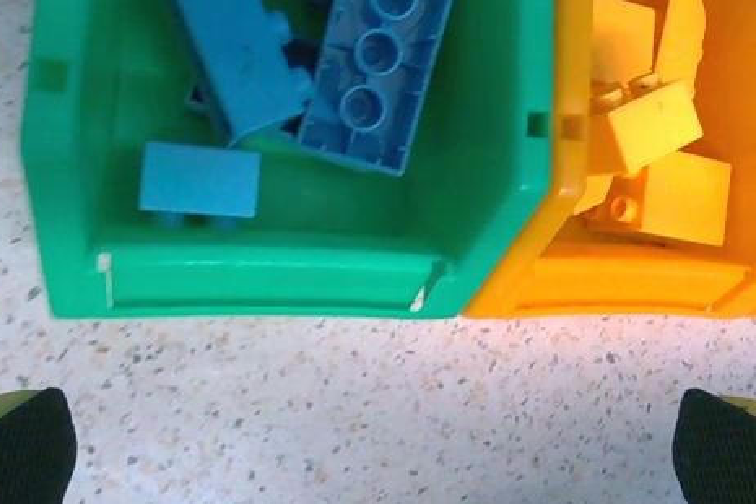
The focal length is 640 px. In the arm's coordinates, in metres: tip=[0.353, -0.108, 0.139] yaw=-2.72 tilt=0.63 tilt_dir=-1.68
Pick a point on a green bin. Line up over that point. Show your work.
Green bin: pixel (285, 277)
Going straight down, the gripper lands at: (245, 317)
Offset right in the picture ≈ 0.004 m
Offset up in the picture ≈ 0.017 m
Picture right, in the arm's axes = (cos(yaw), sin(yaw)) = (cos(-2.72), sin(-2.72)) = (-0.912, -0.409)
Picture up, in the arm's axes = (-sin(yaw), cos(yaw)) = (0.409, -0.912)
Move = offset right * picture right + offset up * picture up = 0.004 * (-0.912, -0.409) + 0.017 * (0.409, -0.912) = (0.003, -0.017) m
New position = tip + move = (0.353, -0.108) + (0.003, -0.017) = (0.356, -0.125) m
Length of the move = sqrt(0.003^2 + (-0.017)^2) = 0.017 m
Lined up before moving (within 0.02 m)? 0.017 < 0.02, so yes
